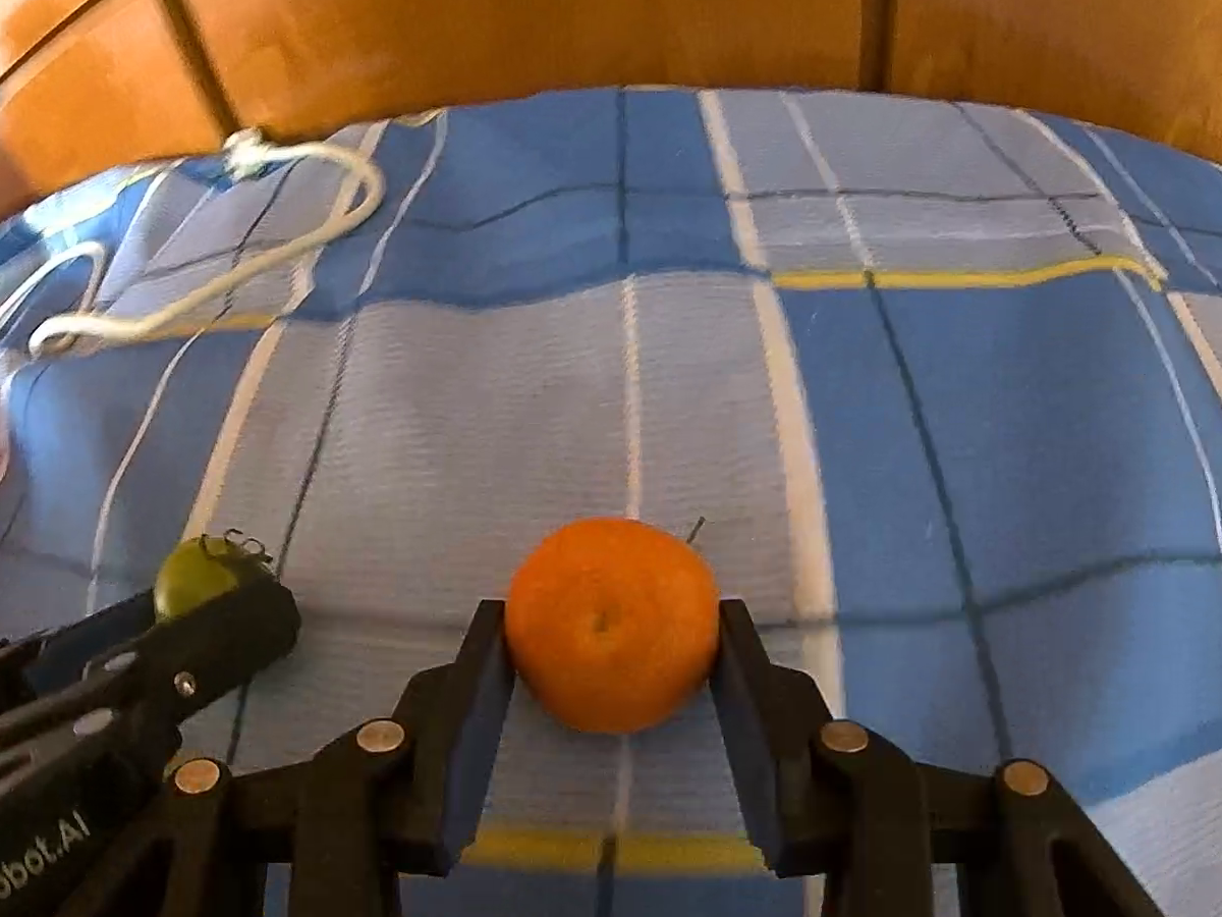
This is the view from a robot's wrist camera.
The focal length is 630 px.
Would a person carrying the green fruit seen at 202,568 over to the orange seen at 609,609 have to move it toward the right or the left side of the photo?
right

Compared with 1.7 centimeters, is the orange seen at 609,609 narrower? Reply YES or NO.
NO

